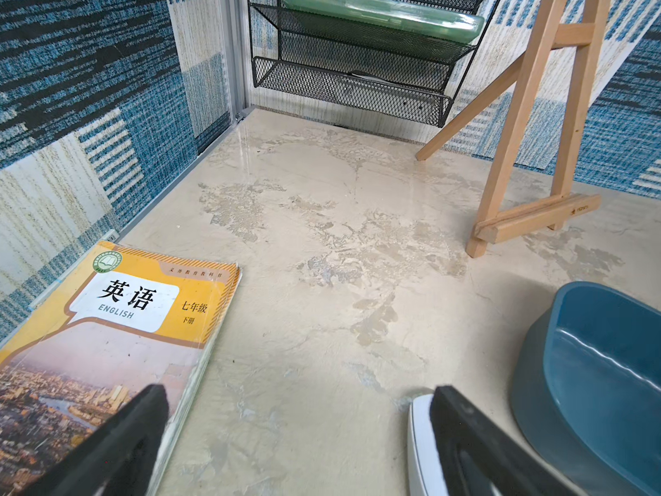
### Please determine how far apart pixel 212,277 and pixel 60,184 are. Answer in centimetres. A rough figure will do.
About 21 centimetres.

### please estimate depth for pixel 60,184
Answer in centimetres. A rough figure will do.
About 28 centimetres.

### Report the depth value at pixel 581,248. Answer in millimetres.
About 412 millimetres.

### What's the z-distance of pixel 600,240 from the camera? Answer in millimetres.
About 427 millimetres.

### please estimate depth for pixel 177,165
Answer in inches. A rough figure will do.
About 18 inches.

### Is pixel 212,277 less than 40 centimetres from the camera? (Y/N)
Y.

